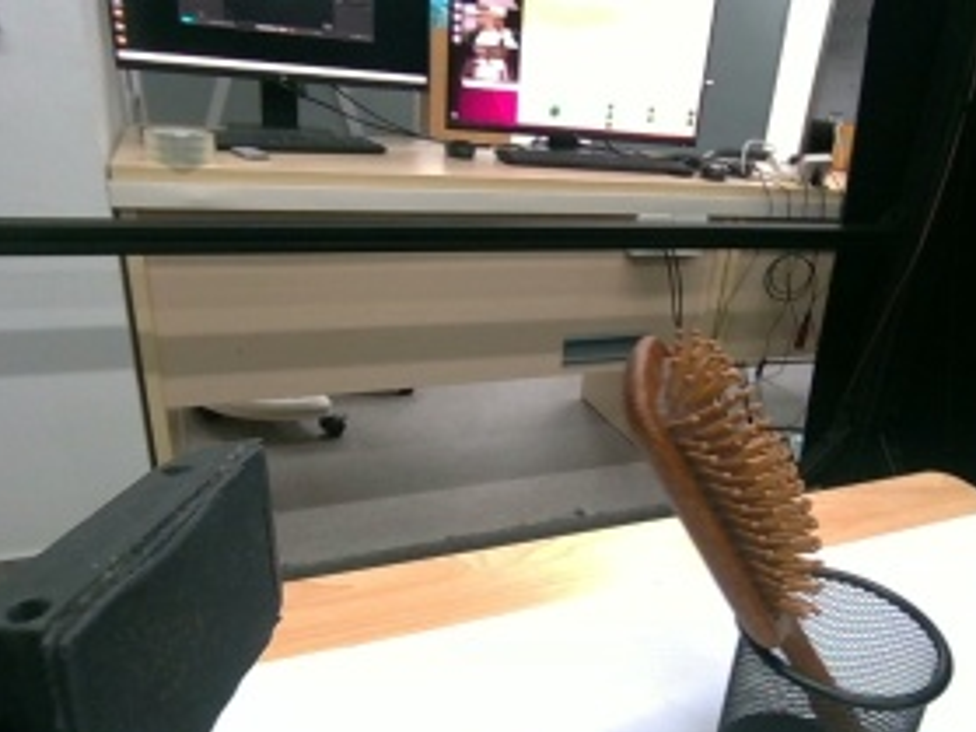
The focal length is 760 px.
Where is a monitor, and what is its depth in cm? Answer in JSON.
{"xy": [571, 71], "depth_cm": 168.0}
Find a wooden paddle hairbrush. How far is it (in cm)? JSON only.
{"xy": [718, 457], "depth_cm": 27.4}
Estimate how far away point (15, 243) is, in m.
0.88
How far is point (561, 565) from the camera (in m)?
0.54
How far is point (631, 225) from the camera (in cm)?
120.0
